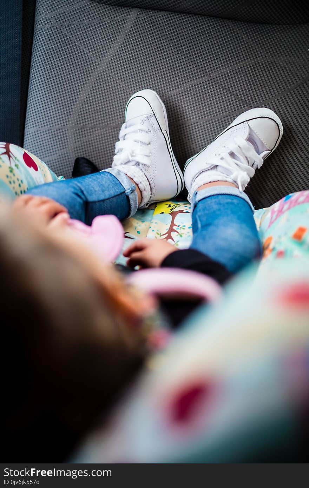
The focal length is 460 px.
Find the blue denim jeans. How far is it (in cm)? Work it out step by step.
Position in the image: (209, 212)
Opposite edges: (31, 189), (257, 236)
Span in pixels = √((257 − 31)² + (236 − 189)²) = 231 px
Physical span ≈ 22.4 cm
Distance from the camera = focal length × physical span ÷ span in pixels = 460 × 22.4 ÷ 231 = 44.6 cm
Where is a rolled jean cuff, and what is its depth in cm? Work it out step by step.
Position in the image: (219, 191)
Opposite edges: (192, 194), (247, 196)
Span in pixels = √((247 − 192)² + (196 − 194)²) = 55 px
Physical span ≈ 5.7 cm
Distance from the camera = focal length × physical span ÷ span in pixels = 460 × 5.7 ÷ 55 = 47.7 cm
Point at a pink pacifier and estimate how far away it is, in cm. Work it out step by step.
Position in the image: (101, 236)
Opposite edges: (69, 219), (121, 247)
Span in pixels = √((121 − 69)² + (247 − 219)²) = 59 px
Physical span ≈ 4.5 cm
Distance from the camera = focal length × physical span ÷ span in pixels = 460 × 4.5 ÷ 59 = 35.1 cm
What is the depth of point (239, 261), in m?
0.390
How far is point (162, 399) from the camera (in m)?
0.263
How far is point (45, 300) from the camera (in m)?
0.251
